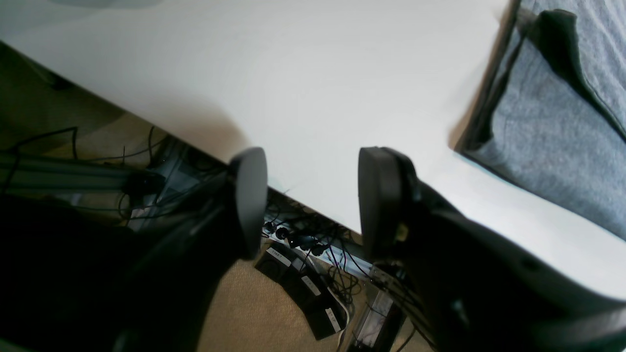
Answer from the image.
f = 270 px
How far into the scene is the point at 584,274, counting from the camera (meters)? 0.205 m
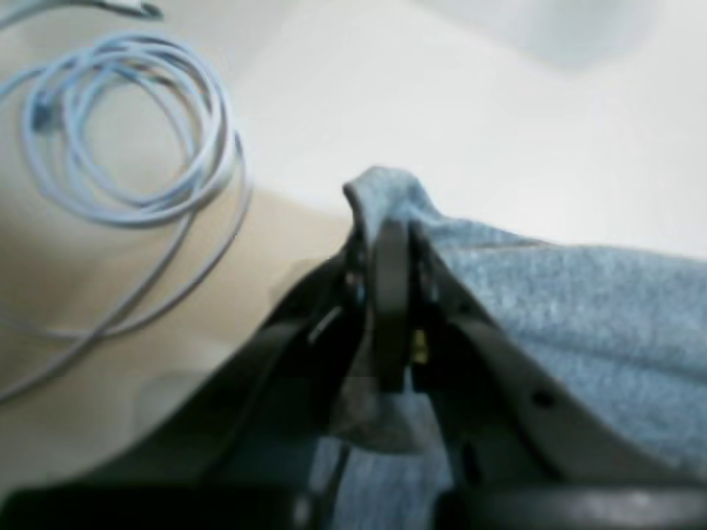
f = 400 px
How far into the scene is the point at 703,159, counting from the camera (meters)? 0.176 m
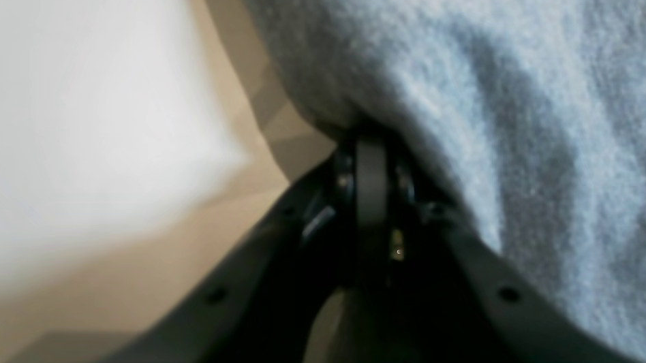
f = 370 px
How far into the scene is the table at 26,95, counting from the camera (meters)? 0.108 m
